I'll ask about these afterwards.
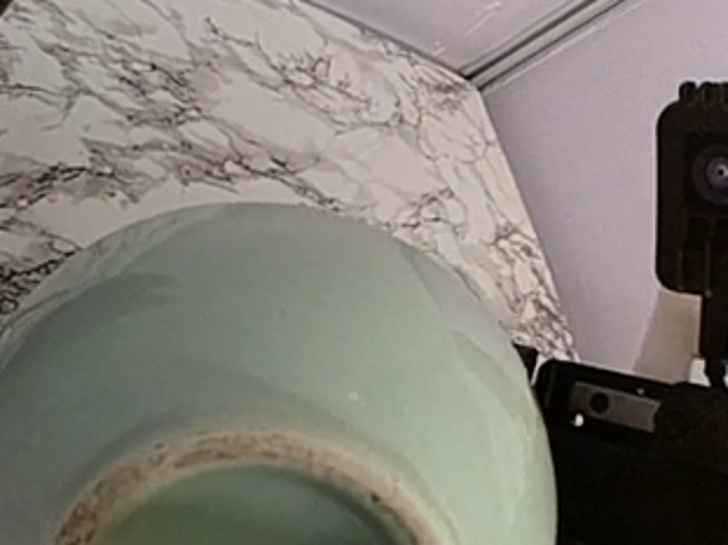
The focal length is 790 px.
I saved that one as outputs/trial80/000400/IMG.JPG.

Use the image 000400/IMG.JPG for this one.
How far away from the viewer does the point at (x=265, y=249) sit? 116 mm
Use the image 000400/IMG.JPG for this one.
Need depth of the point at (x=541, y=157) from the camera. 940 mm
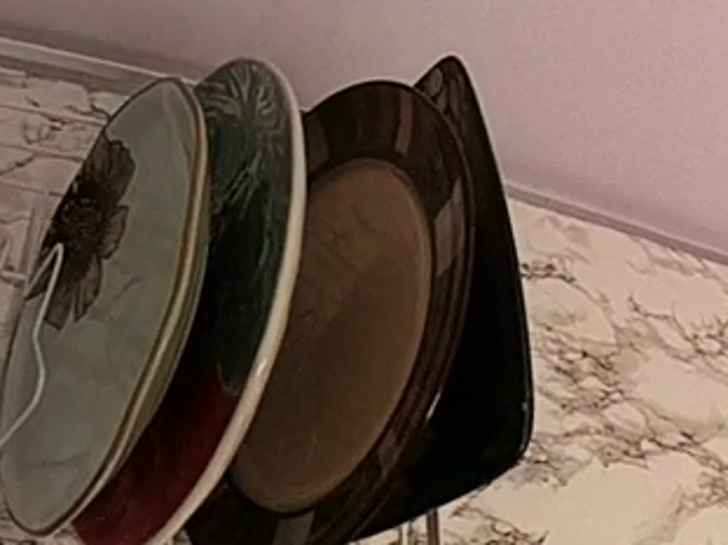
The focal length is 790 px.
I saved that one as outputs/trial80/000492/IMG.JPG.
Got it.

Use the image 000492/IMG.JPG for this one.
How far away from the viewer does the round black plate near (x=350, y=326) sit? 308 mm
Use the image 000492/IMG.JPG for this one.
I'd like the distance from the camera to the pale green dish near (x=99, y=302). 287 mm
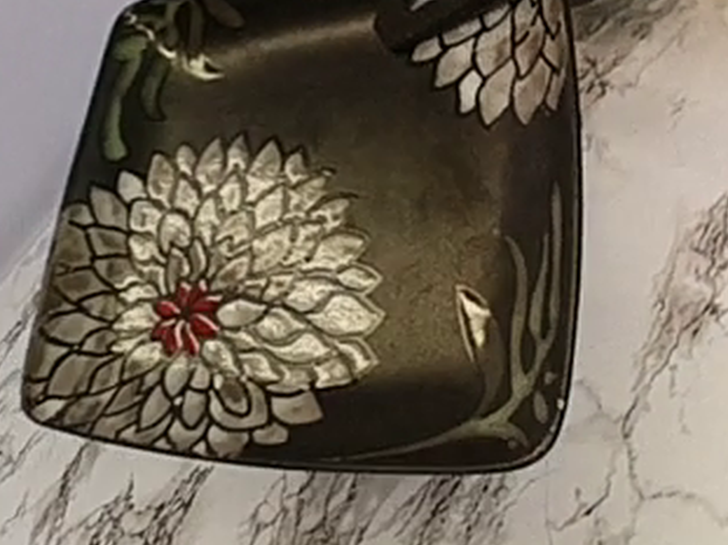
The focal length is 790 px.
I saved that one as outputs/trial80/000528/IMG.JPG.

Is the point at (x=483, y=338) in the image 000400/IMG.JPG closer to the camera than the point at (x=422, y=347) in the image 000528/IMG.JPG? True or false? True
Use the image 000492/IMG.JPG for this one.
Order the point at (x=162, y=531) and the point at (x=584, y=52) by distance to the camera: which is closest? The point at (x=162, y=531)
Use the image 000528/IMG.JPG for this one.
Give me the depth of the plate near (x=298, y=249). 272 mm
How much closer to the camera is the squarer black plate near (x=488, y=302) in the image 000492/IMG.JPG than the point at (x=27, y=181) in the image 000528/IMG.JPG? 376 mm
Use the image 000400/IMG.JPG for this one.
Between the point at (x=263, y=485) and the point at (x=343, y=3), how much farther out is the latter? 680 mm
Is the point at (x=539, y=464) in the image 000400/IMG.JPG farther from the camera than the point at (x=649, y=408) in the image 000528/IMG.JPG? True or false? False
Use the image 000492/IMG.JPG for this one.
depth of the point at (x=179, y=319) 238 mm
